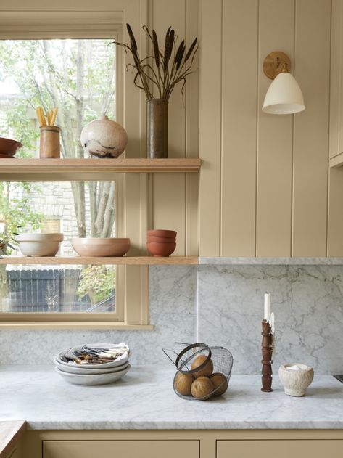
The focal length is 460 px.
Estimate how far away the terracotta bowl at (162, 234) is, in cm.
202.0
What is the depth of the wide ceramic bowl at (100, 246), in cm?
200.6
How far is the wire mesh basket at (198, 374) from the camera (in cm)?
180.2
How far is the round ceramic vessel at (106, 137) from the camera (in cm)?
201.6
